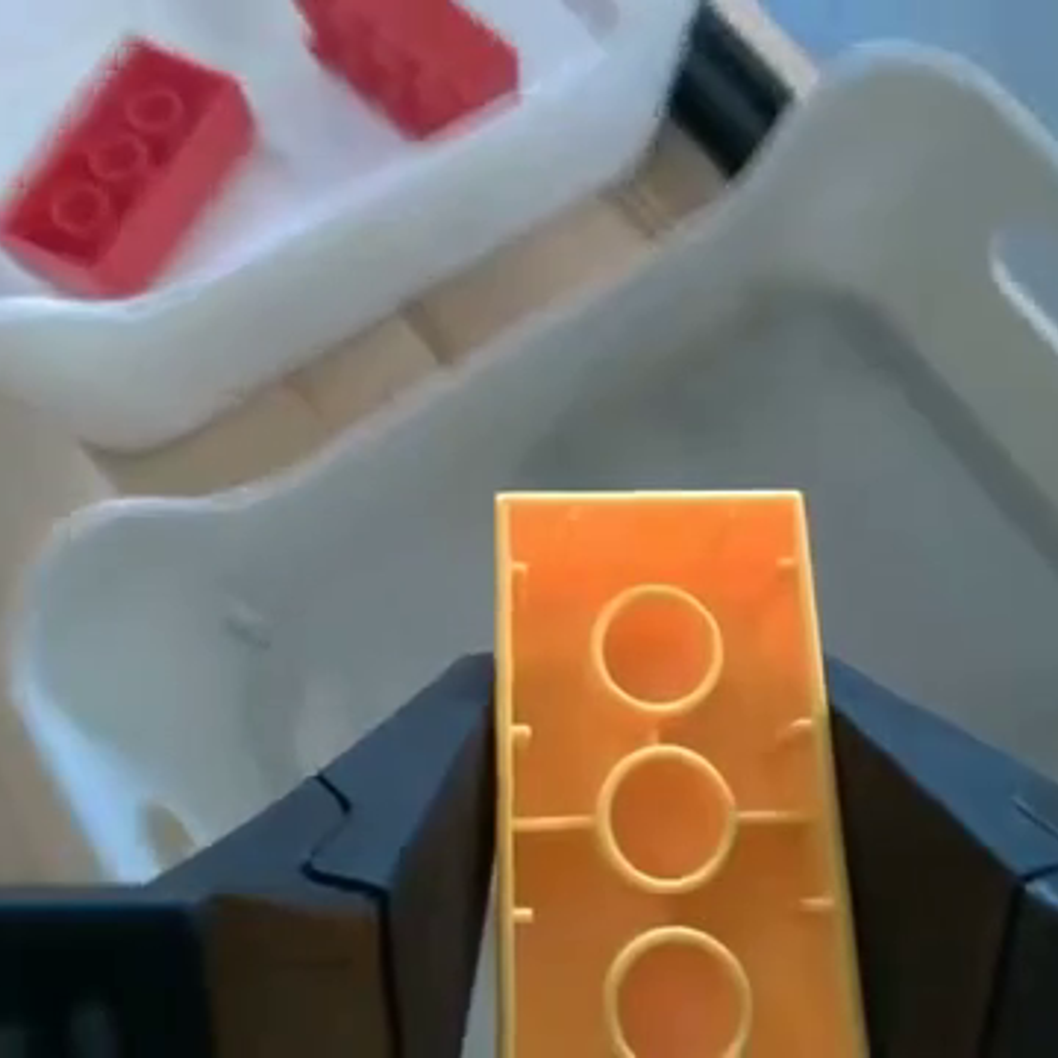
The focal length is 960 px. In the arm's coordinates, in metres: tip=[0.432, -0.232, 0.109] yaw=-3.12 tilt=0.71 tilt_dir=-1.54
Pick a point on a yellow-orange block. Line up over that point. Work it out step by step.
Yellow-orange block: pixel (662, 771)
Going straight down, the gripper lands at: (650, 694)
Gap right in the image: about 0.000 m
Gap up in the image: about -0.010 m
Image right, in the arm's axes = (cos(yaw), sin(yaw)) = (cos(-3.12), sin(-3.12)) = (-1.000, -0.022)
Image up, in the arm's axes = (-sin(yaw), cos(yaw)) = (0.022, -1.000)
Move = gap right * image right + gap up * image up = 0.000 * (-1.000, -0.022) + (-0.010) * (0.022, -1.000) = (0.000, 0.010) m
Target = tip + move = (0.432, -0.232) + (0.000, 0.010) = (0.432, -0.222) m
Length of the move = sqrt(0.000^2 + 0.010^2) = 0.010 m
Lined up already (within 0.02 m)? 0.010 < 0.02, so yes
